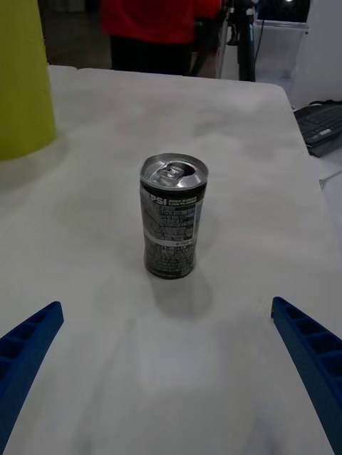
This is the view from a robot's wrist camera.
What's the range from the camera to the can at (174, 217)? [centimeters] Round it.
~21 cm.
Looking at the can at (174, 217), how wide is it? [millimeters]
~48 mm.
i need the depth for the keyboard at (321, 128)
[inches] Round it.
~37 in.
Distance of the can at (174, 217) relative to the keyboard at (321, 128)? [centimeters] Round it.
~94 cm.
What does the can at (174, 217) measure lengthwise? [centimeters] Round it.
~11 cm.
